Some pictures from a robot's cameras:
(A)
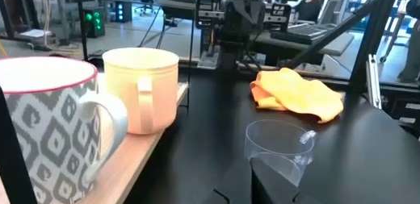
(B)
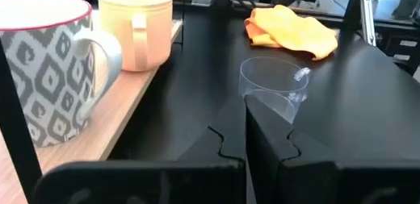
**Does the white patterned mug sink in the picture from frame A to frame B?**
no

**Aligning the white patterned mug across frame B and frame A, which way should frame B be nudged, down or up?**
down

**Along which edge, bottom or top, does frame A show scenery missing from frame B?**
top

